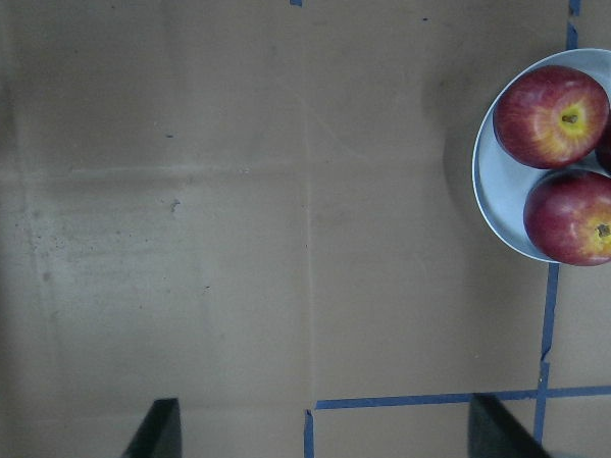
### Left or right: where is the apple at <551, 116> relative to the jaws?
right

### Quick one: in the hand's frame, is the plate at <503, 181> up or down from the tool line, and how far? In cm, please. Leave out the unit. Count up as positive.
8.1

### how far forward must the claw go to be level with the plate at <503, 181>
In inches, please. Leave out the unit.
10.6

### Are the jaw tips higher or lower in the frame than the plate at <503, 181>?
lower

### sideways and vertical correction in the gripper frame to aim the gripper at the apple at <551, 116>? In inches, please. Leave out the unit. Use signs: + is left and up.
(-7.1, 5.0)

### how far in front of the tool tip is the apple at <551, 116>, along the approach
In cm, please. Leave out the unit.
20.1

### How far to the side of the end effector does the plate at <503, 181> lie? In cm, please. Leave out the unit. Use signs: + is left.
-17.7

